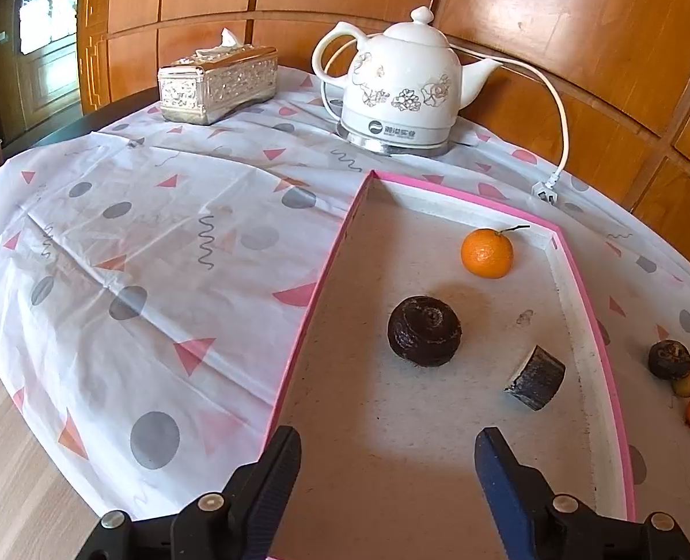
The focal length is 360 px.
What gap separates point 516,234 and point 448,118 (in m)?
0.19

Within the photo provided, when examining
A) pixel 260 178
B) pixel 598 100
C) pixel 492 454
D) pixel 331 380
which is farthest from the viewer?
pixel 598 100

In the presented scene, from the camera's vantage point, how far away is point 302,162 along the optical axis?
369 millimetres

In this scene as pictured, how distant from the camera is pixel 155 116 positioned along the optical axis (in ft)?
1.63

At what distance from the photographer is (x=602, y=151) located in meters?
0.39

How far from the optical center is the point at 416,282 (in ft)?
0.81

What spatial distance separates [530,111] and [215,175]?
1.400 feet

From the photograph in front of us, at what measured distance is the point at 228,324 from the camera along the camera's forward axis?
0.674 ft

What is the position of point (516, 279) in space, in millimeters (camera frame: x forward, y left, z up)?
(265, -139, 4)

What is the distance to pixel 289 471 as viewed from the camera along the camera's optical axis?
0.09 m

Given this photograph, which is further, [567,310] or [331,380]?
[567,310]

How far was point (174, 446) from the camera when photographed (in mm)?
148

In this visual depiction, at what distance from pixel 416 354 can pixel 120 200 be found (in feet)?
1.05

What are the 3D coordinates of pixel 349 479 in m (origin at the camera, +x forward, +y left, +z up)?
(0.145, 0.000, -0.091)

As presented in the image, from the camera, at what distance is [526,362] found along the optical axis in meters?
0.17

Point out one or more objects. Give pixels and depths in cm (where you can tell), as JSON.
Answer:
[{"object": "dark round fruit", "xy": [424, 331], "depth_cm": 18.4}, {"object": "pink tray", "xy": [466, 466]}]

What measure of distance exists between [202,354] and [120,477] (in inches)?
3.42

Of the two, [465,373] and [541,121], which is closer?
[465,373]
